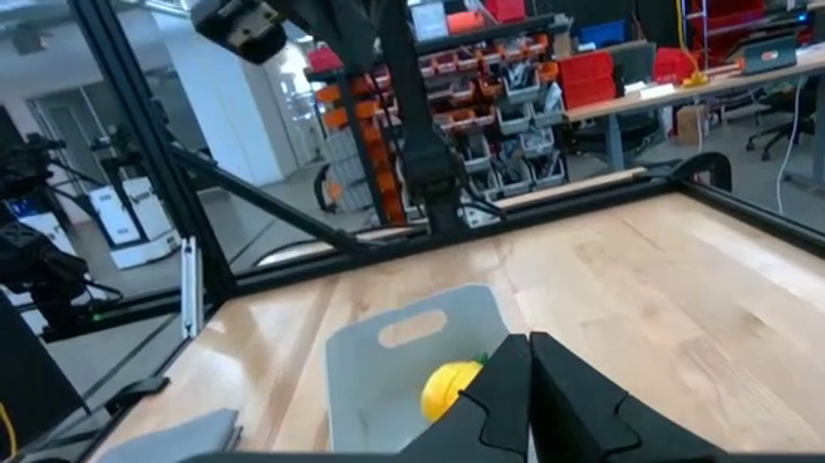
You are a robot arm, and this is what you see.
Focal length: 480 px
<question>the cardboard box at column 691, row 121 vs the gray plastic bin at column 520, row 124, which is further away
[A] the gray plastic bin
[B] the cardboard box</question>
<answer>B</answer>
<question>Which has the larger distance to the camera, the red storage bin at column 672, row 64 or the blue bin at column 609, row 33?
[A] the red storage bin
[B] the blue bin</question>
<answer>B</answer>
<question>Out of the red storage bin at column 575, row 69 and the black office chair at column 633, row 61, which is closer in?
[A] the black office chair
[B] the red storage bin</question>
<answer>B</answer>
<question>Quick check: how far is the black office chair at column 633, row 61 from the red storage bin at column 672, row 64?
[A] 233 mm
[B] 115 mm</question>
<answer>A</answer>
